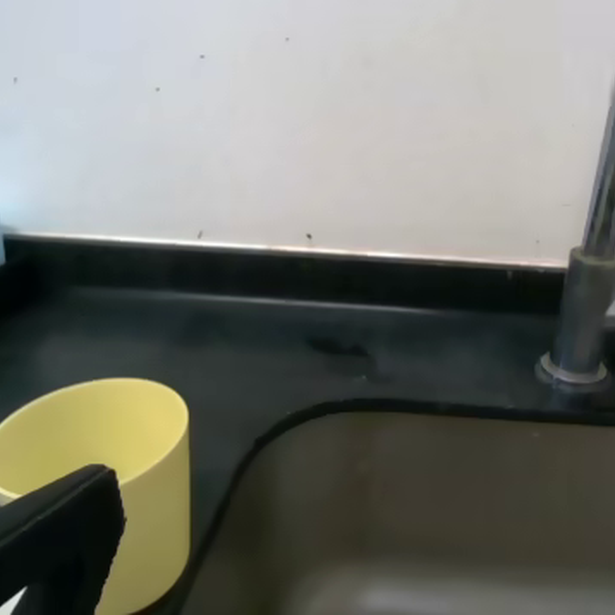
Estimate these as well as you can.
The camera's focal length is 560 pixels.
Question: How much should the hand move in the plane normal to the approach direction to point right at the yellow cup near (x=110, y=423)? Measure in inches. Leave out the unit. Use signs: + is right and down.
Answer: [-5.4, 3.9]

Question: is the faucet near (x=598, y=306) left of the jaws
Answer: nope

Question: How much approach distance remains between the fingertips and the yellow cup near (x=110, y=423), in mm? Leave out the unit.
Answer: 139

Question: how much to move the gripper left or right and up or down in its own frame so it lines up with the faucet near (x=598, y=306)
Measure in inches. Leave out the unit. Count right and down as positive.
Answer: [5.5, 4.3]

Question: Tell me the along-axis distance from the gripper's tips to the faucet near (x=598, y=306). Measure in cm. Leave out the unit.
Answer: 28.3

